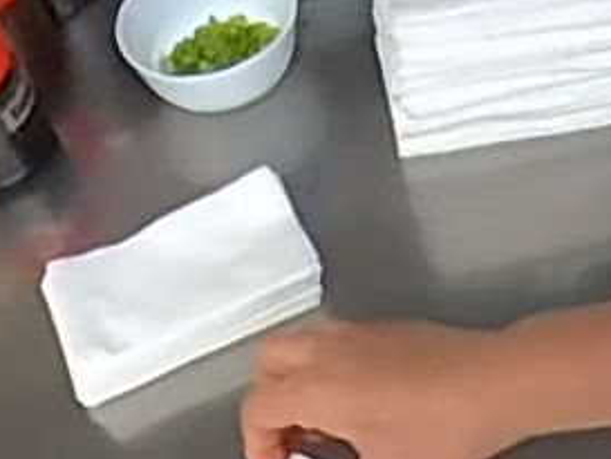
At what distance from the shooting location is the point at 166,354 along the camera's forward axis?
63.8cm

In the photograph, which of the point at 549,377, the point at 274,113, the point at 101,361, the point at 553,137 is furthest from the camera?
the point at 274,113

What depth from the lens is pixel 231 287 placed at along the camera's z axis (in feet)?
2.117

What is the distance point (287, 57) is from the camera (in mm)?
746

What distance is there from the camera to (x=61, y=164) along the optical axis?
79.7 cm

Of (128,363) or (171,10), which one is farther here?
(171,10)

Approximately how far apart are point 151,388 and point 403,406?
7.05 inches

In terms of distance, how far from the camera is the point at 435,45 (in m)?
0.641

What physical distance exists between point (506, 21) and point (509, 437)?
9.05 inches

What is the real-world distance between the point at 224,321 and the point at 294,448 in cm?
8.2

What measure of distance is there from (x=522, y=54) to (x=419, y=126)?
0.071 metres

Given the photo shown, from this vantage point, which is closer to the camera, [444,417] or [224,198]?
[444,417]

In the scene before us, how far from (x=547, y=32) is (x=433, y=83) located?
0.066 m

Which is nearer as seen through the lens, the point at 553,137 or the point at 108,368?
the point at 108,368

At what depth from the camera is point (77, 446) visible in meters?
0.654

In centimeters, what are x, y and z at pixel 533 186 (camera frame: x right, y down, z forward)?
(13.6, -2.5, 73.8)

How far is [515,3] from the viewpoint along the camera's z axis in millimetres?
625

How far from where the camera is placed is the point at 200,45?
0.757 m

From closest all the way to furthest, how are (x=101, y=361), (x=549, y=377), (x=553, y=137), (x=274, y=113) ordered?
(x=549, y=377)
(x=101, y=361)
(x=553, y=137)
(x=274, y=113)

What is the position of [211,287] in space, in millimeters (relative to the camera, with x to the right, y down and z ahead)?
(-48, 30, 648)

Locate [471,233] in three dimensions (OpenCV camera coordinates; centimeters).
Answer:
(10.1, 0.3, 76.4)

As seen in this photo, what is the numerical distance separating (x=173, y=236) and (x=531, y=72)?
0.209m

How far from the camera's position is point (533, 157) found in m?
0.721
